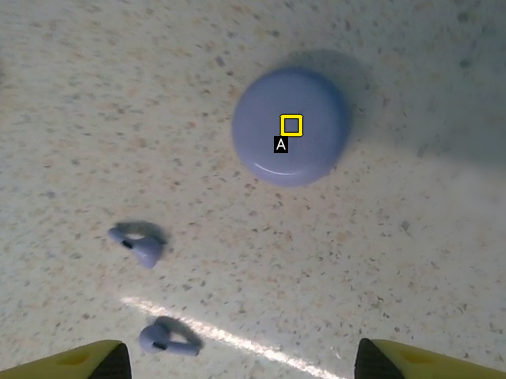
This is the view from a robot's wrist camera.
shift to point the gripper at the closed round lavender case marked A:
right: 2.0 cm / up: 3.7 cm
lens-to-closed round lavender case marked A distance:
15.3 cm
